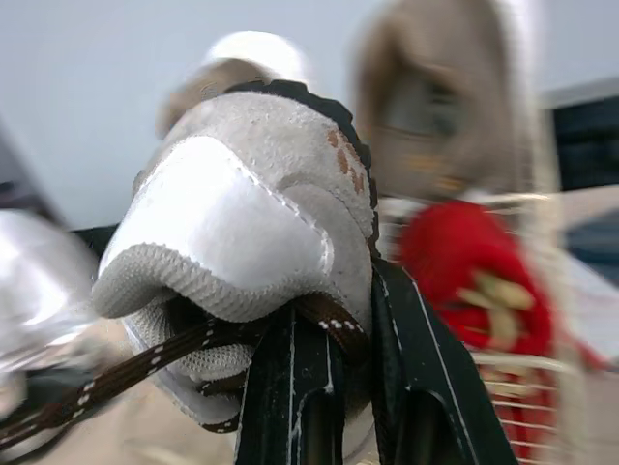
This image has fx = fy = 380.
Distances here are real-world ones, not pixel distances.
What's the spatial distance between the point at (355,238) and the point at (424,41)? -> 13.2 cm
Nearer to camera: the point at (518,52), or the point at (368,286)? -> The point at (368,286)
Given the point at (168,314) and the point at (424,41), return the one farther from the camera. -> The point at (424,41)
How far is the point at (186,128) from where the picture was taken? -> 7.1 cm
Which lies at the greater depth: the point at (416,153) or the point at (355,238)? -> The point at (416,153)
